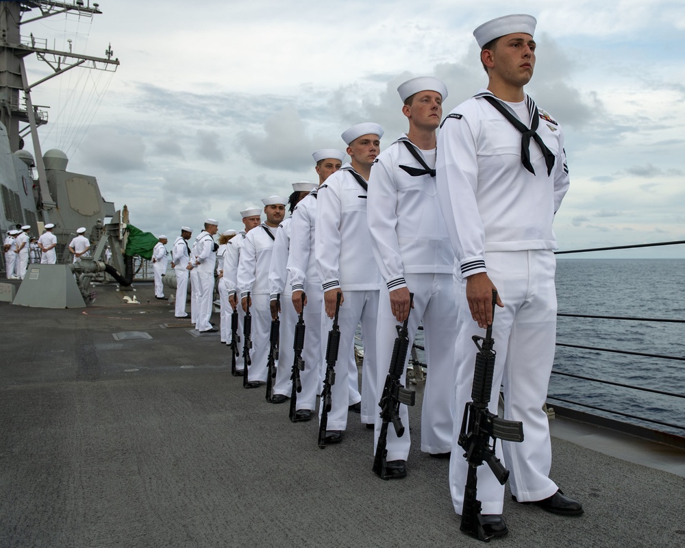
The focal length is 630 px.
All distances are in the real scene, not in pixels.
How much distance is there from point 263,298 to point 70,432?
294 cm

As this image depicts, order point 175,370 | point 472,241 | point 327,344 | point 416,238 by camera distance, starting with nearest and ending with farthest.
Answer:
point 472,241 → point 416,238 → point 327,344 → point 175,370

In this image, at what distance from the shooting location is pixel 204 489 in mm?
3203

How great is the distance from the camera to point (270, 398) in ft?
18.5

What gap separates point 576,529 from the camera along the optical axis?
2.65 metres

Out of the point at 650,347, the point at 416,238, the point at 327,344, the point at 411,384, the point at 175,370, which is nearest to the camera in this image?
the point at 416,238

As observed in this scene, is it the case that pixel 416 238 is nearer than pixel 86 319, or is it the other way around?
pixel 416 238

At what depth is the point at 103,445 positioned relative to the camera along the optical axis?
404 centimetres

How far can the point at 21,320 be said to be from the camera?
13.1 metres

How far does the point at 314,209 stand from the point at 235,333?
8.13 feet

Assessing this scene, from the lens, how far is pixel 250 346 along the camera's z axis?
250 inches

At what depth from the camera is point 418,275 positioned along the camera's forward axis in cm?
360

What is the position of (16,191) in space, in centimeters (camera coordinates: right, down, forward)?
(-1402, -354, 2697)

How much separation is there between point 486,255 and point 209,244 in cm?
1068

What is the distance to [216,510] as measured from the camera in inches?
115

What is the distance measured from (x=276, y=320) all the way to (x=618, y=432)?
9.74 feet

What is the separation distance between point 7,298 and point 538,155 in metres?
17.6

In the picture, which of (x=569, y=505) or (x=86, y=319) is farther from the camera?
(x=86, y=319)

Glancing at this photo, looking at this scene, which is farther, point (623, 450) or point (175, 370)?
point (175, 370)

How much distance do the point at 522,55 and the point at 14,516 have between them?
122 inches

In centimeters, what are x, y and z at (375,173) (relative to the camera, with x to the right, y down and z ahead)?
(20, -59, 370)

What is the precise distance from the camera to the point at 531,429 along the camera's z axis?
294 cm

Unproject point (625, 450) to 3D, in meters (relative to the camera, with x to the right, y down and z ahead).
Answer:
(1.68, 1.05, 3.73)
